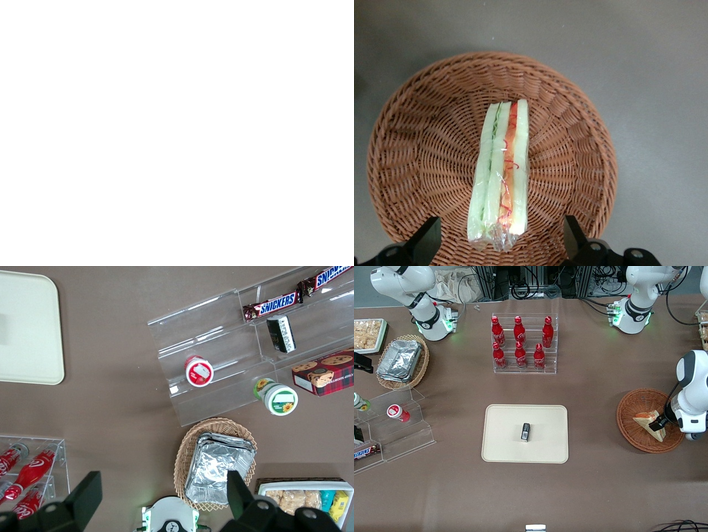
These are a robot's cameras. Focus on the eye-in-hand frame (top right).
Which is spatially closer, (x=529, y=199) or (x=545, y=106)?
(x=545, y=106)

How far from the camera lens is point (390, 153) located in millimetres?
259

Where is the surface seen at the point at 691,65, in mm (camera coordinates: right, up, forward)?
(204, 91, 274)

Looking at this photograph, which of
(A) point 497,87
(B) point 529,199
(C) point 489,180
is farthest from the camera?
(B) point 529,199

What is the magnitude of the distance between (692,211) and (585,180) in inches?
6.68

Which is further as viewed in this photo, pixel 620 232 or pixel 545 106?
pixel 620 232

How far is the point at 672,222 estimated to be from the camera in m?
0.306

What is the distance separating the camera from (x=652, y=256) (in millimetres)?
94

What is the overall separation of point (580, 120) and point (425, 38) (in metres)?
0.223

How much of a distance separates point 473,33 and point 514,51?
57 millimetres

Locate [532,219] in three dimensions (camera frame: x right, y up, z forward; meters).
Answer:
(0.000, -0.115, 0.296)

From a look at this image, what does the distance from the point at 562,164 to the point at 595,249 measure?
0.180m

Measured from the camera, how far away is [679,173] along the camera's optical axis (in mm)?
295

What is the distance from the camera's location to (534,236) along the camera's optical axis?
302mm

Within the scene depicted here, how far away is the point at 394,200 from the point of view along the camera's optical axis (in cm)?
26.9

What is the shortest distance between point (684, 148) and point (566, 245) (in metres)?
0.245

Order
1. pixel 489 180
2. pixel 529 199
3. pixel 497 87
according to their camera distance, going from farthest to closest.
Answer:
1. pixel 529 199
2. pixel 497 87
3. pixel 489 180

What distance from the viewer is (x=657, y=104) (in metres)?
0.282

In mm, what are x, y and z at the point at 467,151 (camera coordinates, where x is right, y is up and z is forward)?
(-86, -21, 283)

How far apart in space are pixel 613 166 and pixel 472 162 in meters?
0.177

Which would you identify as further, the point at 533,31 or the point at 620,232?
the point at 620,232

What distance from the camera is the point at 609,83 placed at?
279mm

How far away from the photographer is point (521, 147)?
21.4 cm
